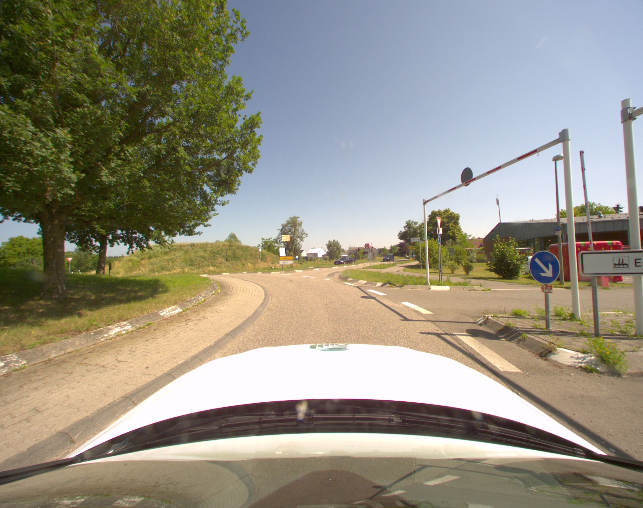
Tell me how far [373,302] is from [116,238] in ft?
59.6

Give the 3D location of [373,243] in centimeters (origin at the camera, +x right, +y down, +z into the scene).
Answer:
(554, -104, 2807)

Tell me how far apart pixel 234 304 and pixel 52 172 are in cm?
454

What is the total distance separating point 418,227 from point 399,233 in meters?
3.97

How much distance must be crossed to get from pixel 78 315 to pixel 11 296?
2.09 meters

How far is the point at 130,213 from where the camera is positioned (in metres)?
9.01

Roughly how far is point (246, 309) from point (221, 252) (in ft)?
112

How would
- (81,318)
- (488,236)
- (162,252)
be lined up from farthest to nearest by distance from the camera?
1. (488,236)
2. (162,252)
3. (81,318)

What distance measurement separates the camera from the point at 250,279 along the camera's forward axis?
15360 millimetres

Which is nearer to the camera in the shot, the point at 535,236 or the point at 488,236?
the point at 535,236

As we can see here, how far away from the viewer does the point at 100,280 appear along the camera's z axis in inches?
367

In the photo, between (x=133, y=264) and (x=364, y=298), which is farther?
(x=133, y=264)

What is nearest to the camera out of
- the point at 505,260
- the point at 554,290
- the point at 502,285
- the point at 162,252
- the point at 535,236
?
the point at 554,290

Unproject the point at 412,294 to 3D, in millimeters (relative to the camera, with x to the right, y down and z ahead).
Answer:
(3230, 1540, 9030)

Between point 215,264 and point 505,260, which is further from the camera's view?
point 215,264

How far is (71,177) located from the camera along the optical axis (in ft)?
10.7

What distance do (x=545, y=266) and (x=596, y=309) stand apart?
3.94 metres

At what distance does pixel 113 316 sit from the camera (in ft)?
16.3

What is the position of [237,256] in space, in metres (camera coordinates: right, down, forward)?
(-13.93, 0.65, 37.69)

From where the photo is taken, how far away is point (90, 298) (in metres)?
6.84

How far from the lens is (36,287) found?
672 cm

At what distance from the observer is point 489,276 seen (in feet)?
52.5

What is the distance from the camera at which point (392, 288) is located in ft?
36.2
